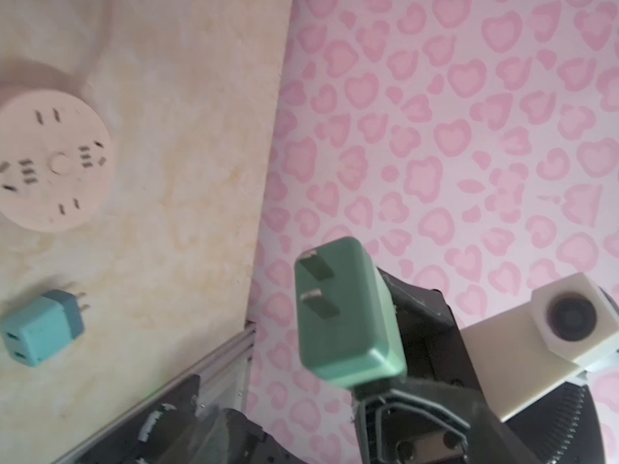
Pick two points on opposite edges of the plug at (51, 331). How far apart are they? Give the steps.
True size ≈ 4.7 cm
Endpoints: (34, 299), (61, 349)
Size in pixels = √((61 − 34)² + (349 − 299)²) = 57 px
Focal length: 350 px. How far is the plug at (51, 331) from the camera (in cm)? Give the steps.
Depth = focal length × true size / size in pixels = 350 × 4.7 / 57 = 28.9 cm
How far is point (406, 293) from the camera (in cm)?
16.8
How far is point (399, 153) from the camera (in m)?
0.716
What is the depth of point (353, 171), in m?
0.736
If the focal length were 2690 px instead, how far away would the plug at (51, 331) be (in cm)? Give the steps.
Depth = focal length × true size / size in pixels = 2690 × 4.7 / 57 = 221.8 cm
